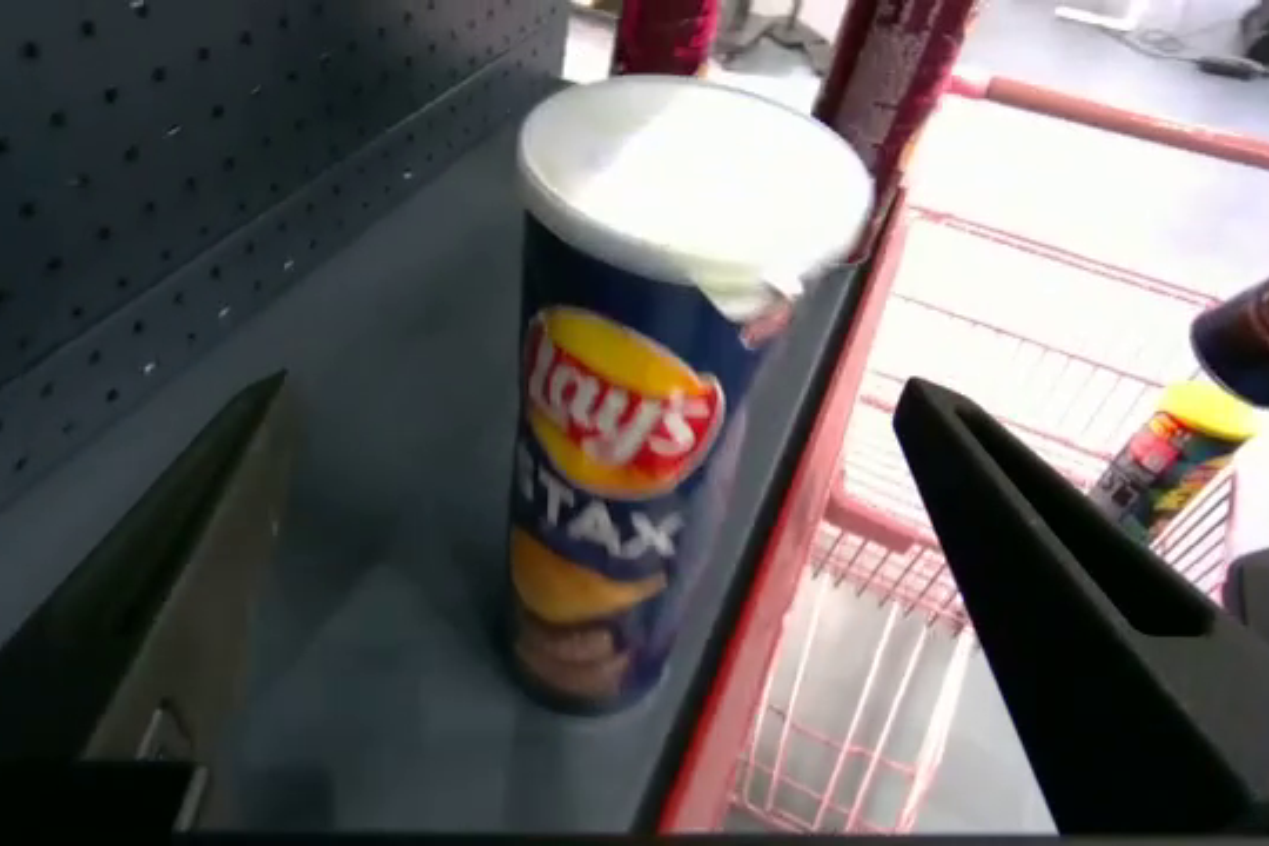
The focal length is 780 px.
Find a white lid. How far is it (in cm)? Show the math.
Position in the image: (692, 179)
Edge pixels: (523, 134), (859, 230)
Apparent size = √((859 - 523)² + (230 - 134)²) = 349 px
Real size ≈ 6.8 cm
Depth = focal length · real size / apparent size = 780 · 6.8 / 349 = 15.2 cm
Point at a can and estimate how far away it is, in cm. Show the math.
Position in the image: (1171, 459)
Edge pixels: (1141, 429), (1204, 482)
Apparent size = √((1204 - 1141)² + (482 - 429)²) = 82 px
Real size ≈ 5.2 cm
Depth = focal length · real size / apparent size = 780 · 5.2 / 82 = 49.5 cm
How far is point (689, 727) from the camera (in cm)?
28.1
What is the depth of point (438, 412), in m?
0.392
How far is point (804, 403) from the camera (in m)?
0.405
